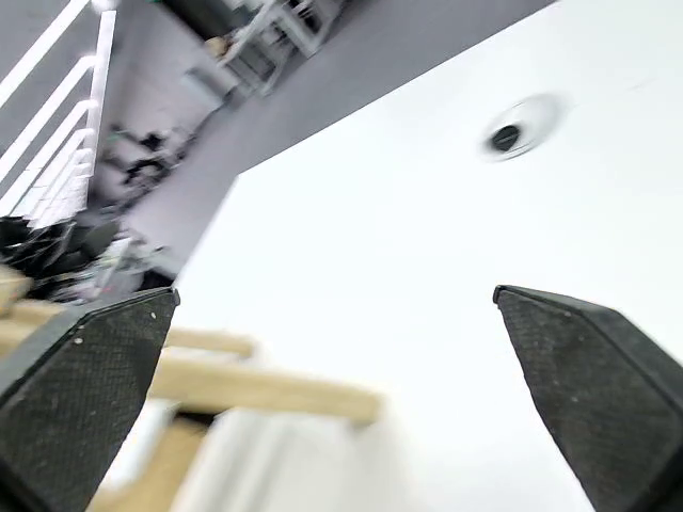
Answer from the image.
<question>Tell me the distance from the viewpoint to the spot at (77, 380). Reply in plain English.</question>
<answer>Depth: 6.1 cm.</answer>
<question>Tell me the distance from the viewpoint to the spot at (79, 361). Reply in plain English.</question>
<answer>Depth: 6.1 cm.</answer>
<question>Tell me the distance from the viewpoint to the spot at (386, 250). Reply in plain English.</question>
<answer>Depth: 32.2 cm.</answer>
